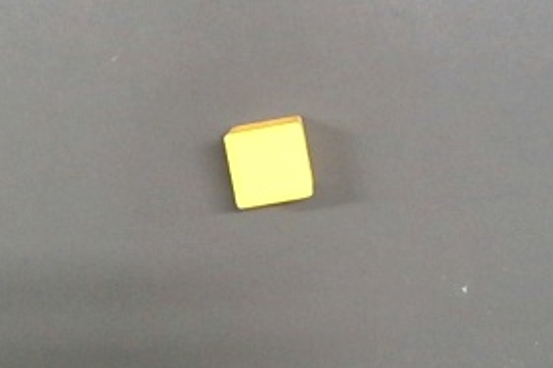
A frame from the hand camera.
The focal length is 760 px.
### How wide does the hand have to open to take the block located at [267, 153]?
Somewhere near 5.2 centimetres.

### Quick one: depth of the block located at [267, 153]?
49.0 centimetres from the camera.

